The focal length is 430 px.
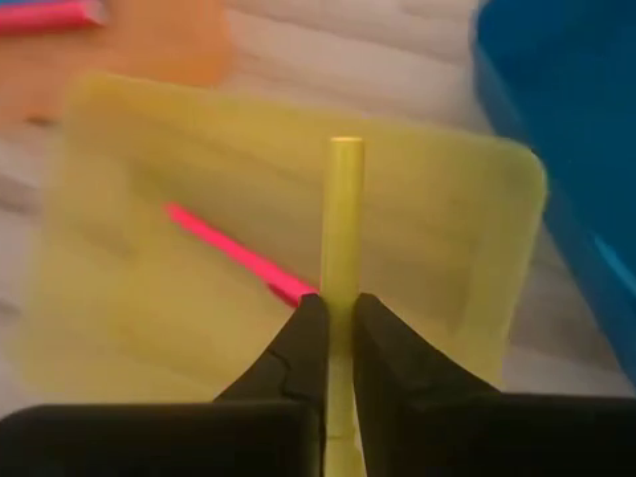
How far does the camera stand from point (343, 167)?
101 mm

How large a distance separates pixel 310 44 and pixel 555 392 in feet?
0.842

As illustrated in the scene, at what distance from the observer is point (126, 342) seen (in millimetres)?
301

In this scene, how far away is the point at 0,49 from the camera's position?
322mm

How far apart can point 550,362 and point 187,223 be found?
23.9 cm

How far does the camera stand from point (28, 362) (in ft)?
1.046

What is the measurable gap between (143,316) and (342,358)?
0.241 m

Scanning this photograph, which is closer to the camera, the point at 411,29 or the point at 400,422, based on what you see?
the point at 400,422

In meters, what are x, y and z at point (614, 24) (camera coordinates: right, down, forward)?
(0.164, -0.118, 0.245)

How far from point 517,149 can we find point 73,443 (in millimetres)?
199

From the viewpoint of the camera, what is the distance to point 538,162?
0.614ft

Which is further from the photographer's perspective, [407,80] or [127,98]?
[127,98]

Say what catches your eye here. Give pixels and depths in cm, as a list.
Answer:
- thin yellow marker (338, 219): 10.2 cm

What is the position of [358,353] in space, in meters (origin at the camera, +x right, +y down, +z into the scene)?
(0.008, 0.023, 0.085)

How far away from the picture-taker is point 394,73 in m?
0.266

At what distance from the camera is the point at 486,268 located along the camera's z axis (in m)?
0.255

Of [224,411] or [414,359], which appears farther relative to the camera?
[414,359]

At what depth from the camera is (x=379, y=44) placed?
0.879 feet
